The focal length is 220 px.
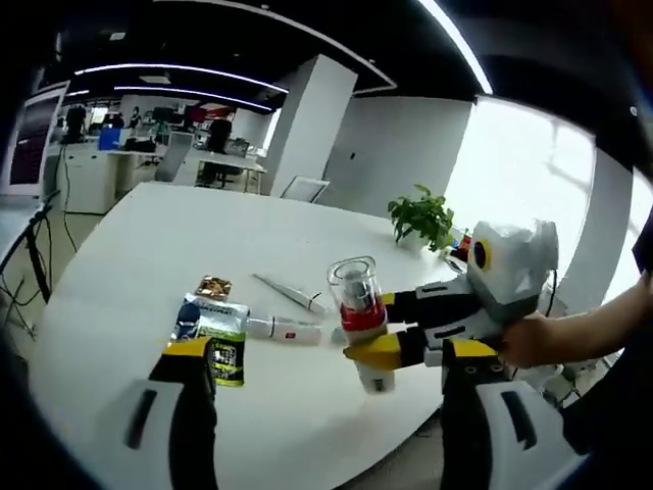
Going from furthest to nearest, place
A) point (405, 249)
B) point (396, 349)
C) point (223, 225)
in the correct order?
point (405, 249) → point (223, 225) → point (396, 349)

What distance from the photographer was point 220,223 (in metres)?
0.64

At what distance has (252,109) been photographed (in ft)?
16.37

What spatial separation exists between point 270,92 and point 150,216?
5.93 m

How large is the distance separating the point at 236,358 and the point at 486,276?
0.31 meters

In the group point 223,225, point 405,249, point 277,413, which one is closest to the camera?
point 277,413

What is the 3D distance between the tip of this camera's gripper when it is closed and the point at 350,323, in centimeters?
4.6

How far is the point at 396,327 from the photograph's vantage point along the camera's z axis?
0.45m

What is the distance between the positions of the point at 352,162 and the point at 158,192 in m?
3.23

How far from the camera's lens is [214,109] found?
439.8cm

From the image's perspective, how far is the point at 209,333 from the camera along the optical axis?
10.60 inches

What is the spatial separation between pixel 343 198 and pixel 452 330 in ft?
11.73

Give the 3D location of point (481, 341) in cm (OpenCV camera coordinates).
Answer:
(11.7, 7.6, 12.5)

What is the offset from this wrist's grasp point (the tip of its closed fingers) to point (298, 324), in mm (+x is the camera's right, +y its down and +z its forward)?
(-50, 79, 205)

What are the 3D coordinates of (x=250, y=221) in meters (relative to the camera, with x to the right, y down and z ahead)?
(-0.290, -0.084, 0.738)

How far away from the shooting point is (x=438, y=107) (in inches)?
89.89

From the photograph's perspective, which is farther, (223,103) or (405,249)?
(223,103)

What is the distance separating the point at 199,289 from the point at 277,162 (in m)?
2.74

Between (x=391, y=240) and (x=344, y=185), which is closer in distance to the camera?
(x=391, y=240)

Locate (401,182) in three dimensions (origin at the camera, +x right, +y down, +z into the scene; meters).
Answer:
(0.974, -0.855, 2.776)

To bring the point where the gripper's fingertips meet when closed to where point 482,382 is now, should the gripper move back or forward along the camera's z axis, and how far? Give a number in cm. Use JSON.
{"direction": "back", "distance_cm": 6.9}

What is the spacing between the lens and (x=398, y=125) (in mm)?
2797

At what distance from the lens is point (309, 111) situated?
253.9 cm

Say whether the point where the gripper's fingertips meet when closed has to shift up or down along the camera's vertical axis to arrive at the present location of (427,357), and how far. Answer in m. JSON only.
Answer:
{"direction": "down", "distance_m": 0.035}

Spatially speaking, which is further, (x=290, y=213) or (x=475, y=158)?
(x=475, y=158)

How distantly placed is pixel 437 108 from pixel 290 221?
2.83m

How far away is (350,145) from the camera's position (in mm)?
3525
